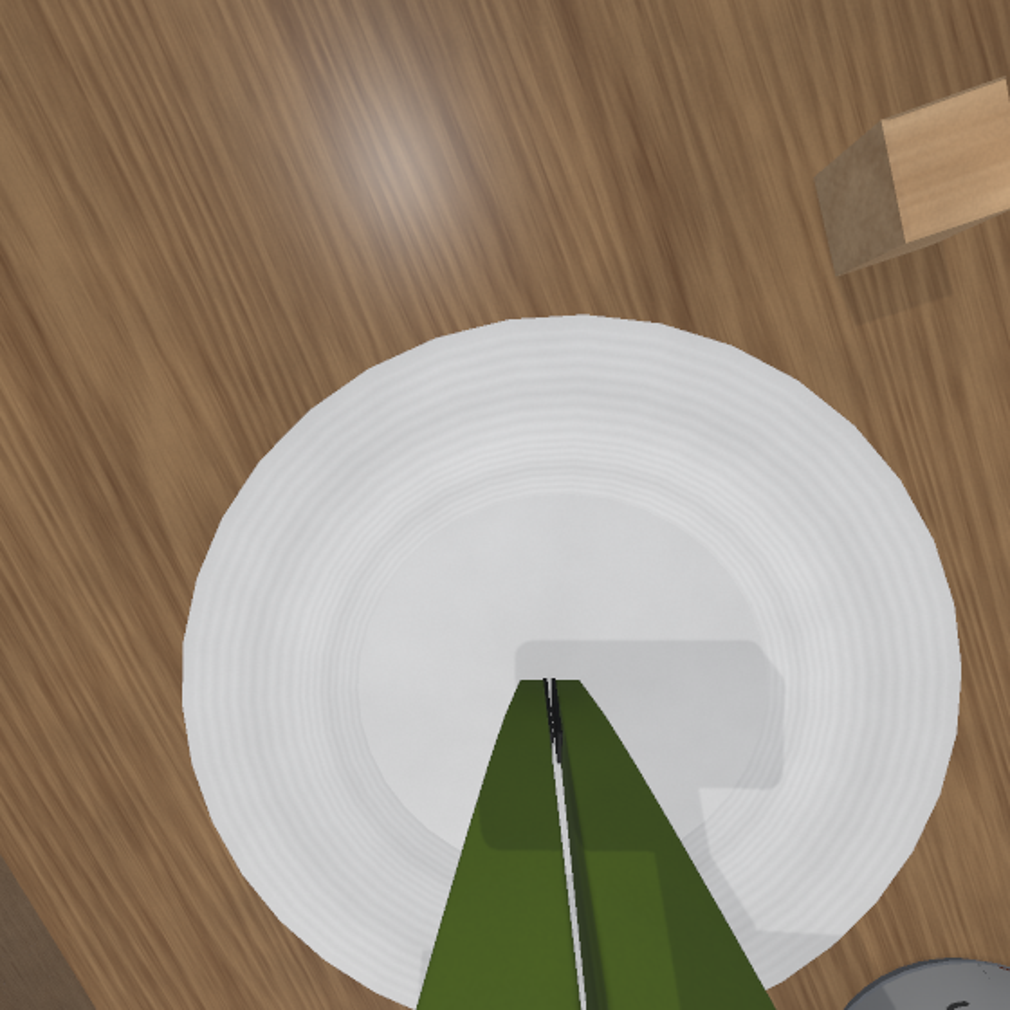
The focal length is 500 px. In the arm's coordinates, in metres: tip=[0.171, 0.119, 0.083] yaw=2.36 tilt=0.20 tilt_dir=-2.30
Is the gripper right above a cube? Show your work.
Cube: at (918, 177)
Where the gripper would land: (548, 685)
Offset right in the image ≈ 0.078 m
Offset up in the image ≈ 0.127 m
Image right, in the arm's axes = (cos(yaw), sin(yaw)) = (cos(2.36), sin(2.36)) = (-0.710, 0.704)
Image up, in the arm's axes = (-sin(yaw), cos(yaw)) = (-0.704, -0.710)
Move = offset right × image right + offset up × image up = 0.078 × (-0.710, 0.704) + 0.127 × (-0.704, -0.710) = (-0.145, -0.035) m
New position = tip + move = (0.171, 0.119) + (-0.145, -0.035) = (0.026, 0.084) m
Distance to move = √((-0.145)² + (-0.035)²) = 0.149 m
Lined up (within 0.02 m)? 0.149 ≥ 0.02, so no
